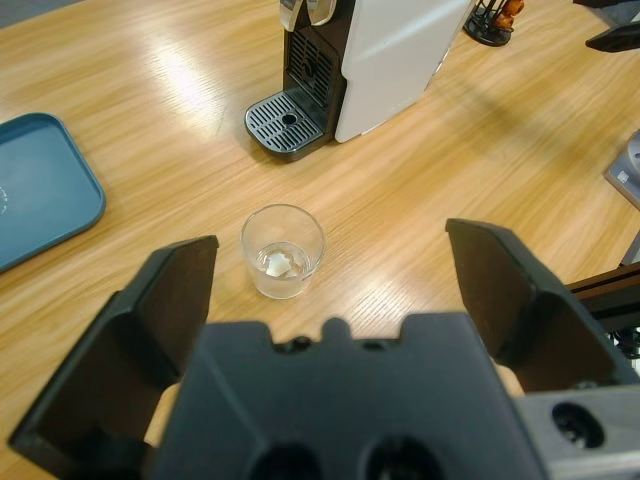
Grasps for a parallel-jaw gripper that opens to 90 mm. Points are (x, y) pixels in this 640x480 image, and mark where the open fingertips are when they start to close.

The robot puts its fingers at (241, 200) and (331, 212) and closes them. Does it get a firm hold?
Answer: No

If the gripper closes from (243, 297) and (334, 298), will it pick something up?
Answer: No

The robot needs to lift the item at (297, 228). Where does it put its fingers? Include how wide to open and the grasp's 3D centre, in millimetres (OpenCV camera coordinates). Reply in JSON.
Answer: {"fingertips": [[233, 245], [330, 256]], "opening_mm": 90, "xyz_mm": [-41, -8, 279]}

